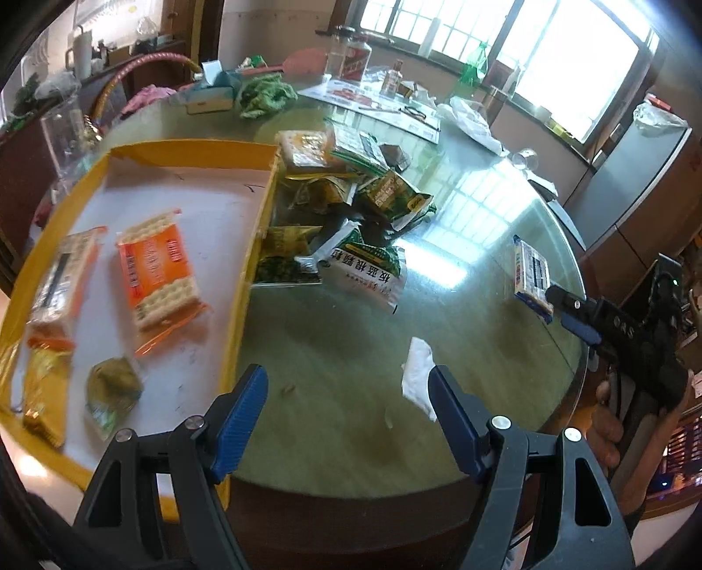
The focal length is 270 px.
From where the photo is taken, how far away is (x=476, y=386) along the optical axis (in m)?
0.240

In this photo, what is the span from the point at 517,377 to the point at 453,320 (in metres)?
0.108

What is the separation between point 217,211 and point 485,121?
2.371 ft

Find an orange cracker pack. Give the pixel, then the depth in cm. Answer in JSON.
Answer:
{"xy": [156, 272], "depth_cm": 16.1}

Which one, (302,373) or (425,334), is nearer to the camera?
(302,373)

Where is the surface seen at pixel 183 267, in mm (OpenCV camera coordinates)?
(-118, -21, 169)

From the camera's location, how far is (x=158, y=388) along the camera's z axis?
0.141 metres

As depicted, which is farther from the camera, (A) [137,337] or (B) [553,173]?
(B) [553,173]

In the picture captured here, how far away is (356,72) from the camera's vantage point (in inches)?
24.67

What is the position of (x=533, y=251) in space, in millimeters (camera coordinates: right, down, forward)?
(260, -63, 311)

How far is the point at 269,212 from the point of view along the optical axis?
211 mm

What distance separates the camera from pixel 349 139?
0.270 m

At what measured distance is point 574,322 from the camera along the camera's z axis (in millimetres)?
226

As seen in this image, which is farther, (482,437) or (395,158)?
(395,158)

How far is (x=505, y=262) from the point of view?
347mm

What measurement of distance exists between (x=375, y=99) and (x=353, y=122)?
0.201 m

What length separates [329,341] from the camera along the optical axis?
228 millimetres

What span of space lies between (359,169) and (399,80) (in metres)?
0.636

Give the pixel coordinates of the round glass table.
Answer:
[334, 351]
